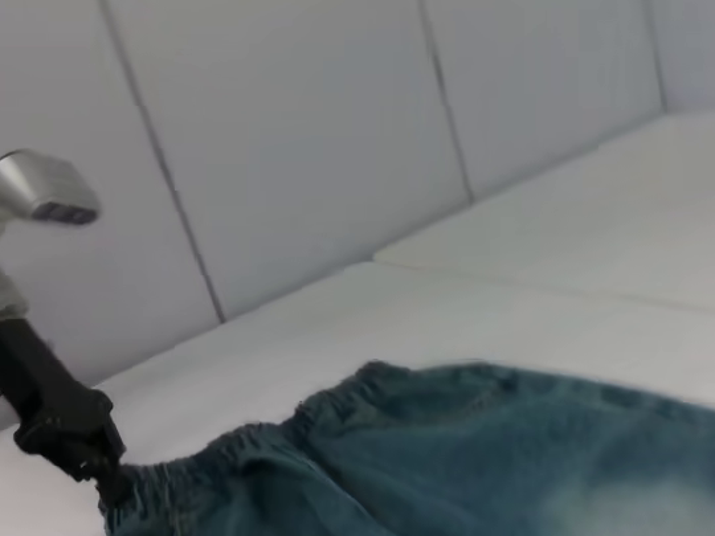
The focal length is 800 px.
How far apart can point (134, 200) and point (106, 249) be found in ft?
0.20

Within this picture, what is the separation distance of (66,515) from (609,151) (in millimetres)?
849

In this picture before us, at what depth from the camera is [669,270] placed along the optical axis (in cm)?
67.4

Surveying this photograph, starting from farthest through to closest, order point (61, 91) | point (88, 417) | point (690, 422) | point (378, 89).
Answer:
point (378, 89), point (61, 91), point (88, 417), point (690, 422)

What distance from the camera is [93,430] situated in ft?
1.80

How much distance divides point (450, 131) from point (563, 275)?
14.38 inches

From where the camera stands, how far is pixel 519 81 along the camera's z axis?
1088 millimetres

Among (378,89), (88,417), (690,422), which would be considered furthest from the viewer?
(378,89)

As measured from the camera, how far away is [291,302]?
927mm

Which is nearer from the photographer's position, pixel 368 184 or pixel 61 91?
pixel 61 91

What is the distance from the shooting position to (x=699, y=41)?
1122 mm

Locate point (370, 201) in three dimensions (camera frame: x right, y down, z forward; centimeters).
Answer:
(1.6, -8.3, 100.3)

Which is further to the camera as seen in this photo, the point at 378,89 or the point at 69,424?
the point at 378,89

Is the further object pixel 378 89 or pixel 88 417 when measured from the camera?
pixel 378 89

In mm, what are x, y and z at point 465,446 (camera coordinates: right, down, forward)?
(66, 110, 497)

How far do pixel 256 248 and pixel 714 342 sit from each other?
539 millimetres

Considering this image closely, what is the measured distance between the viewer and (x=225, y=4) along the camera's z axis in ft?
2.88

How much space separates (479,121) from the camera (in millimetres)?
1066

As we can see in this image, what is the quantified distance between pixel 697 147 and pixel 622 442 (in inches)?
25.96

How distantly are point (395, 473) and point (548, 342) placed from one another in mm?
189

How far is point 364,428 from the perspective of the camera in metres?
0.55

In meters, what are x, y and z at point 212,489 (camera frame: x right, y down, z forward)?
(-0.098, 0.150, 0.547)

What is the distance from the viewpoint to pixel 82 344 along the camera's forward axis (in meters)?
0.86
